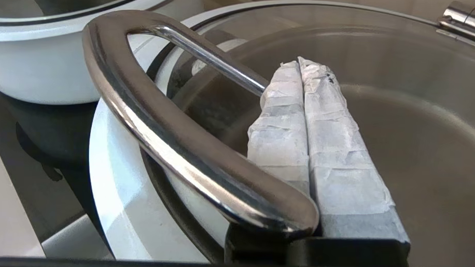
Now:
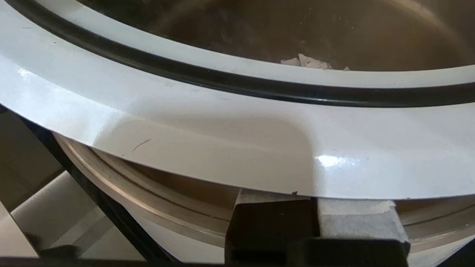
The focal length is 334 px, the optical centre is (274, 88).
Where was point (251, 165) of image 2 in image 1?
out of view
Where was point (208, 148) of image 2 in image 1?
out of view
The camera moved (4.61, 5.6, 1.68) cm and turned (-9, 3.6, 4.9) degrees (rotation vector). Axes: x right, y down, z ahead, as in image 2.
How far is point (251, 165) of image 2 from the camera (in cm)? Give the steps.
Same point in image 1: out of view, so can't triangulate
Depth by eye ≈ 7.7 cm
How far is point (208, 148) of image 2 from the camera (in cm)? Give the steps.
Same point in image 1: out of view, so can't triangulate
Depth by eye ≈ 7.8 cm
